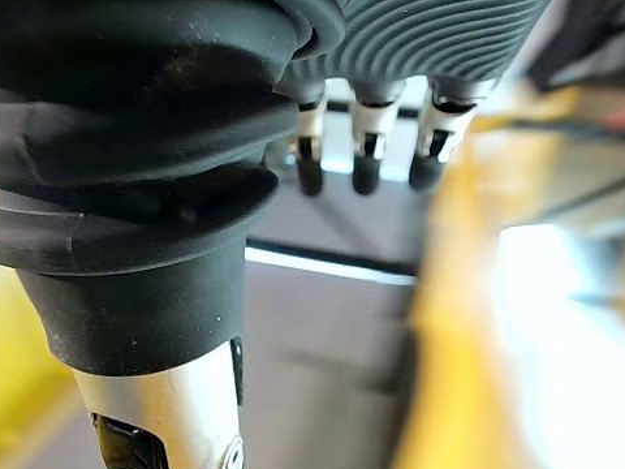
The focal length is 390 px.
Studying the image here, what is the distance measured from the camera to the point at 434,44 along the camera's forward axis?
95 mm

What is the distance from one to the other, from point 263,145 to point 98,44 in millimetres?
32

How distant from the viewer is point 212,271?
0.073 meters

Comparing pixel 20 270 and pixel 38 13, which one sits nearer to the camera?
pixel 38 13

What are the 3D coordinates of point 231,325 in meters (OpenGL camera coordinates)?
(-0.017, -0.019, -0.084)

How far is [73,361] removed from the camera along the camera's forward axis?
0.075 metres

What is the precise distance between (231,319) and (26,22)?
5.8cm

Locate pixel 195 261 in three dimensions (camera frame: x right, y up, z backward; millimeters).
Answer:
(-20, -5, -69)

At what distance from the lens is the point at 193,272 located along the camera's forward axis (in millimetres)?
70

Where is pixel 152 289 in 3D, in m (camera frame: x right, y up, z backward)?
(-0.028, -0.010, -0.068)

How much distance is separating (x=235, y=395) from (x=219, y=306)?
0.090ft

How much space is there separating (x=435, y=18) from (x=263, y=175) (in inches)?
2.07

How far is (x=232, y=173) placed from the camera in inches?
2.69

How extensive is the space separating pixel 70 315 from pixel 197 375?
0.087ft

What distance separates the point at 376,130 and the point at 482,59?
75 mm

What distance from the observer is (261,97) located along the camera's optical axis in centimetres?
6.3

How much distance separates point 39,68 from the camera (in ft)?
0.156

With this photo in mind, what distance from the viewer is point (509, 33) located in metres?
0.098

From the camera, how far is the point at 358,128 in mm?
183
